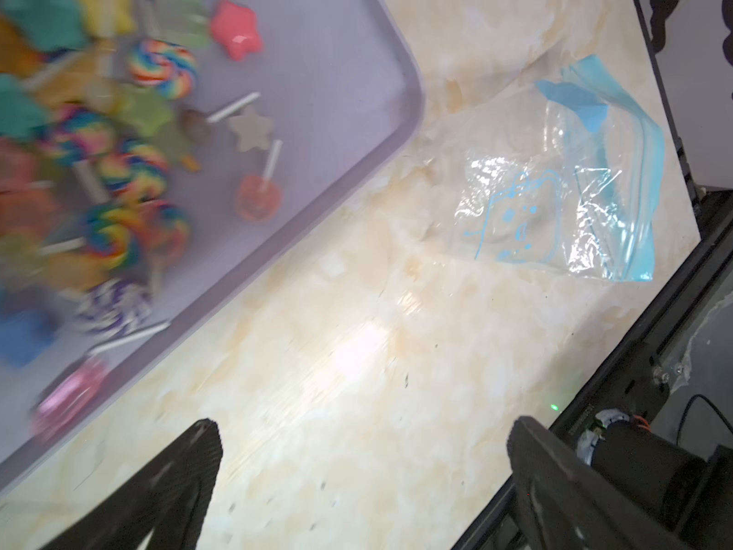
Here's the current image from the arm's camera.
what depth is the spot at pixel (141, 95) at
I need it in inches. approx. 5.4 in
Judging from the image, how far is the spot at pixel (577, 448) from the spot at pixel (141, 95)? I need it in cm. approx. 39.0 cm
